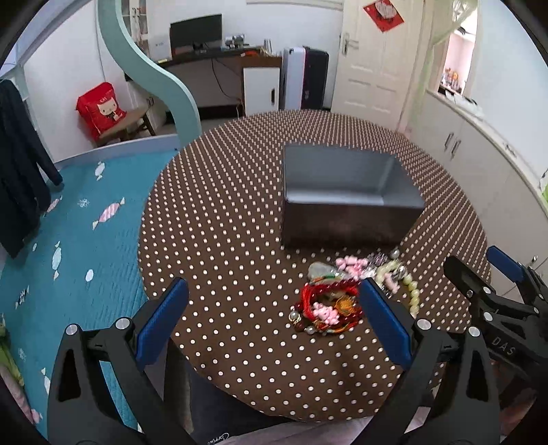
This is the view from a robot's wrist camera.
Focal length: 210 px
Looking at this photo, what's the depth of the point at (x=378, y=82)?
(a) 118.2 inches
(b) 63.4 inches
b
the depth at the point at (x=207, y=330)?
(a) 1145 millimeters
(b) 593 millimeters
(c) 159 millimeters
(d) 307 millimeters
c
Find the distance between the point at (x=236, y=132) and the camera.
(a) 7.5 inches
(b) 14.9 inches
b
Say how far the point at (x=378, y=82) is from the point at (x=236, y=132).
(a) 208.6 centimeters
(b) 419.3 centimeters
a
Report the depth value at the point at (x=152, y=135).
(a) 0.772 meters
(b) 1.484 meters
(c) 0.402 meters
b
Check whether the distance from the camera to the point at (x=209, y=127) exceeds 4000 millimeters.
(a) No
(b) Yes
a
